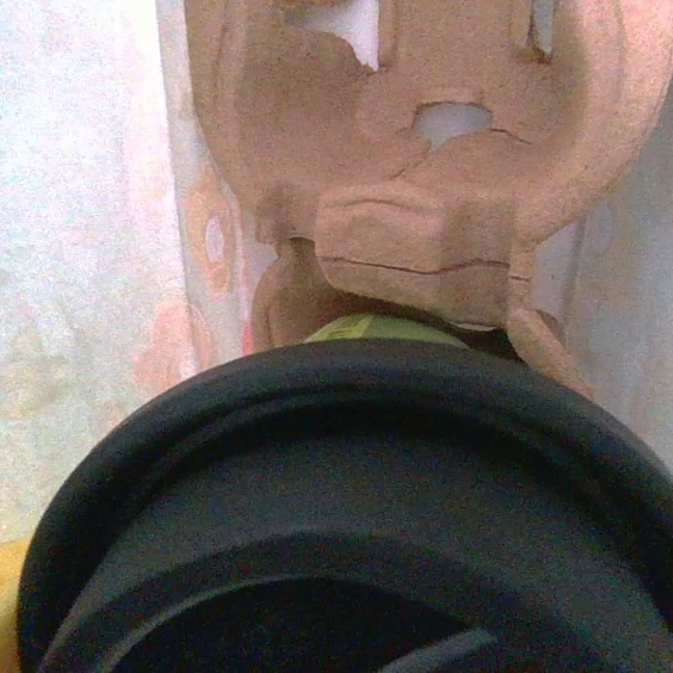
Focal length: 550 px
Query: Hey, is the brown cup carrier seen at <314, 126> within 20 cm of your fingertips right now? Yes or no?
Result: Yes
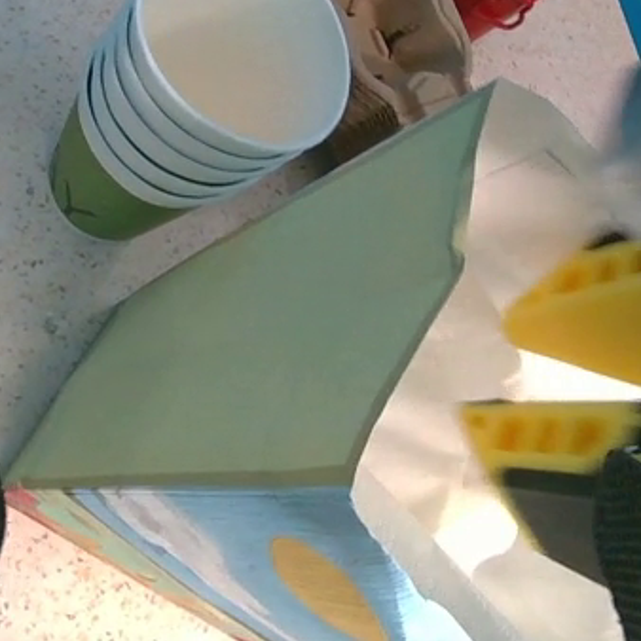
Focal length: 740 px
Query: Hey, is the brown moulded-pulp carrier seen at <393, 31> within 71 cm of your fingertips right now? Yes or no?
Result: Yes
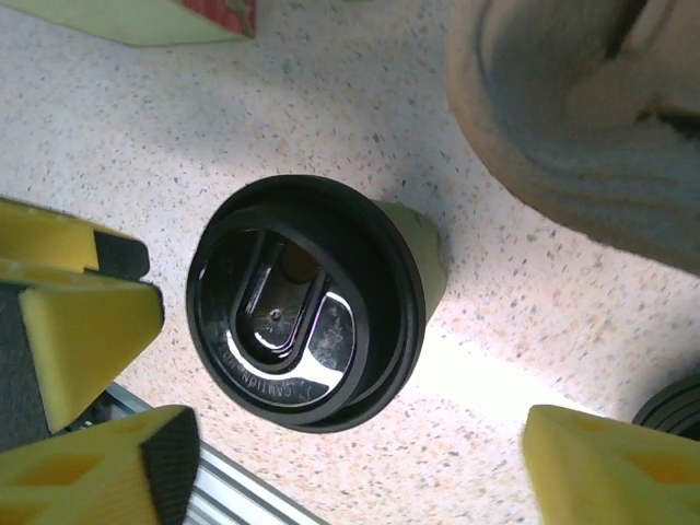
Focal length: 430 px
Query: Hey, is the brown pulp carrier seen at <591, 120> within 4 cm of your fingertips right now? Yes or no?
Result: No
